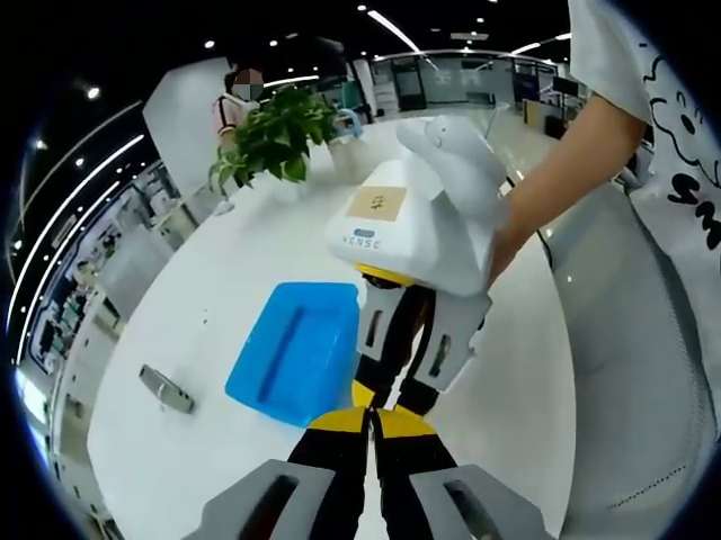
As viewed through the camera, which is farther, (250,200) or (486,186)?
(250,200)

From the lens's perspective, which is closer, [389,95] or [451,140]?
[451,140]

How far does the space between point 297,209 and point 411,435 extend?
627mm

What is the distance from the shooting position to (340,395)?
0.25 m

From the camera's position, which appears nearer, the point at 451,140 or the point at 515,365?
the point at 451,140

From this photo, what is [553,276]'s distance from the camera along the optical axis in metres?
0.29

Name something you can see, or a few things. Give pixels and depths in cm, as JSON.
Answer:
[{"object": "container", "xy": [295, 352], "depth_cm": 29.7}]

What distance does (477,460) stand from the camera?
0.17 m

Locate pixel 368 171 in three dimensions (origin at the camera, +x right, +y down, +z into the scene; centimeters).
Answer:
(-1.1, -34.4, 61.9)

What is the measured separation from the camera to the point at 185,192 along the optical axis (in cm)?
223.8

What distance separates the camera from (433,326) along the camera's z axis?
0.14 meters

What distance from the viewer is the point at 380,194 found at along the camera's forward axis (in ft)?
0.30

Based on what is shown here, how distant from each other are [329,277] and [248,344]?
0.17m

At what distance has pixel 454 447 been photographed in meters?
0.18

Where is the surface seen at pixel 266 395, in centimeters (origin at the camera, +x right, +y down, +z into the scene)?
(-13.5, 13.3, 26.0)

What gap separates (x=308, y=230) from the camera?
0.50 metres

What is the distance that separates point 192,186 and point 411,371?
3.46 meters

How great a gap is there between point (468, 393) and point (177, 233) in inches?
148.08
